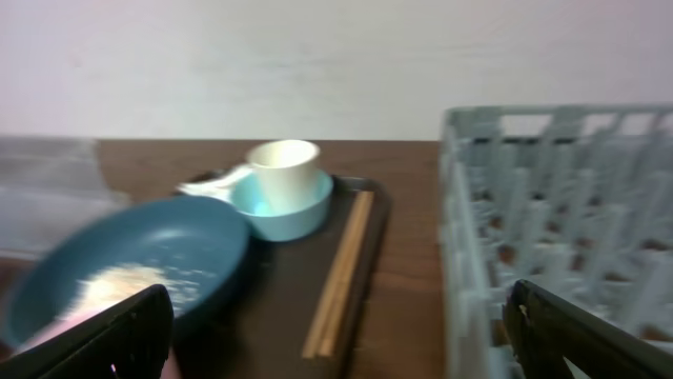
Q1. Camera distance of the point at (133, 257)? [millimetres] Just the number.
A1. 373

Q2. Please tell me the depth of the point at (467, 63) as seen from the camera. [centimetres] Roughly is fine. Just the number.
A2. 53

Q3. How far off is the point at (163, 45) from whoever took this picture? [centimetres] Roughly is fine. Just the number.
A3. 62

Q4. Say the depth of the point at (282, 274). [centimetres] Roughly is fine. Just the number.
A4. 34

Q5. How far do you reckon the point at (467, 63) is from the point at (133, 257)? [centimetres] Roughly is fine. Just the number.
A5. 53

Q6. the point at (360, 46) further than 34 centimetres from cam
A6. yes

